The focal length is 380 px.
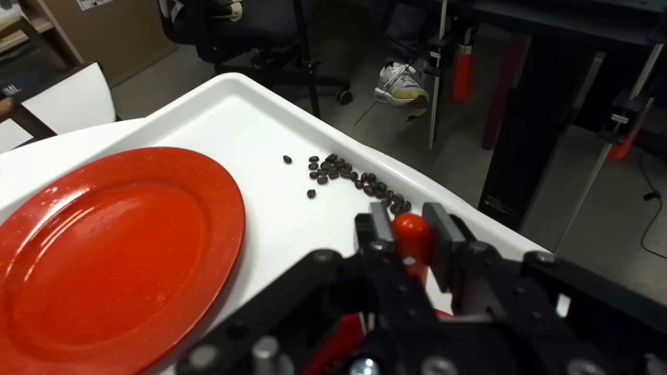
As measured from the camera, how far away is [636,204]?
1236 millimetres

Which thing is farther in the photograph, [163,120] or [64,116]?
[64,116]

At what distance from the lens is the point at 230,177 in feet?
1.246

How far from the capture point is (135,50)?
1.871m

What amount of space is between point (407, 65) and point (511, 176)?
26.02 inches

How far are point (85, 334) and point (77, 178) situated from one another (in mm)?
171

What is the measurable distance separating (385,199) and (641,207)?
4.185 ft

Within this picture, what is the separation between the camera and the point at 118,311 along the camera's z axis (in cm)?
31.4

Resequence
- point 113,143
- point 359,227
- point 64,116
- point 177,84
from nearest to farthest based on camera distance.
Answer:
1. point 359,227
2. point 113,143
3. point 64,116
4. point 177,84

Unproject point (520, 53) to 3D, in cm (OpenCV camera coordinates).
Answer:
(61.3, -43.7, 124.9)

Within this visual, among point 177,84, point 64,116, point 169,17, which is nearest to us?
point 64,116

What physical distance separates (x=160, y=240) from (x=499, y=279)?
33.0cm

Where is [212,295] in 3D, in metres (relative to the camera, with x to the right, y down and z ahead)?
(-0.093, 0.084, 0.297)

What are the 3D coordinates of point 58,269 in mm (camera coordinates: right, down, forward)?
(-251, 75, 349)

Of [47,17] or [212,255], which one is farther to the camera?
[47,17]

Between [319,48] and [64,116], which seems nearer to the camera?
[64,116]

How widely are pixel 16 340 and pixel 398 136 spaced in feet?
4.531

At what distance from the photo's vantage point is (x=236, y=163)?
426 millimetres

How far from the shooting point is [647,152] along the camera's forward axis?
53.30 inches

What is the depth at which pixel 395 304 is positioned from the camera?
3.71 inches

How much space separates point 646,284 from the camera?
1066mm

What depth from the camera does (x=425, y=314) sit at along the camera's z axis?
91 mm

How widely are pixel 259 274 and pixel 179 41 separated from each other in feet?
4.121
